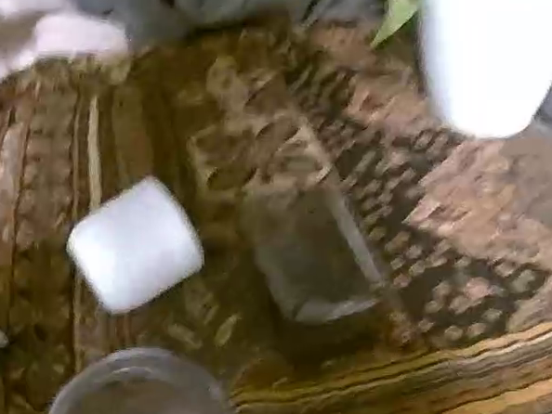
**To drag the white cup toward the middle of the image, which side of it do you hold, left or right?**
right

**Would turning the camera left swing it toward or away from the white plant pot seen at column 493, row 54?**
away from

